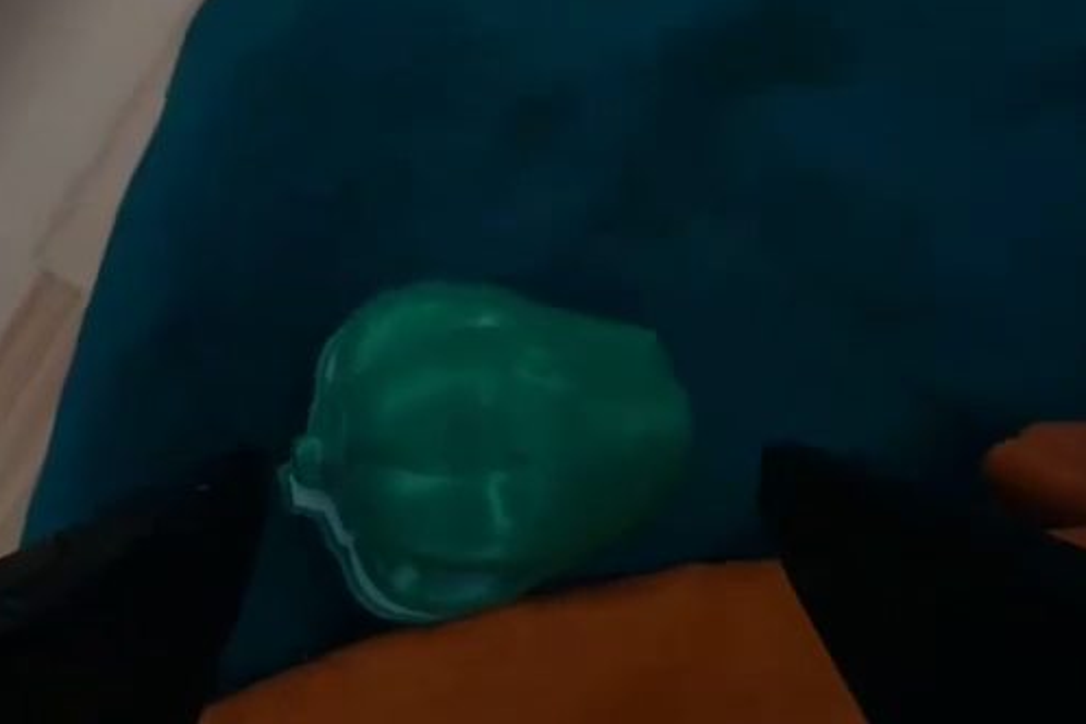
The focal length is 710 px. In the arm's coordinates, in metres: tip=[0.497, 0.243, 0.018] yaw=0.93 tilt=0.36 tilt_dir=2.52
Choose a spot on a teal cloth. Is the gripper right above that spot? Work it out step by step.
Teal cloth: pixel (788, 158)
Going straight down, the gripper lands at: (516, 481)
Gap right in the picture: about 0.048 m
Gap up in the picture: about 0.053 m
Picture right, in the arm's axes = (cos(yaw), sin(yaw)) = (cos(0.93), sin(0.93)) = (0.598, 0.802)
Picture up, in the arm's axes = (-sin(yaw), cos(yaw)) = (-0.802, 0.598)
Move = gap right * picture right + gap up * picture up = 0.048 * (0.598, 0.802) + 0.053 * (-0.802, 0.598) = (-0.014, 0.070) m
Target = tip + move = (0.497, 0.243) + (-0.014, 0.070) = (0.483, 0.313) m
Length of the move = sqrt((-0.014)^2 + 0.070^2) = 0.071 m
Lined up (within 0.02 m)? 0.071 >= 0.02, so no
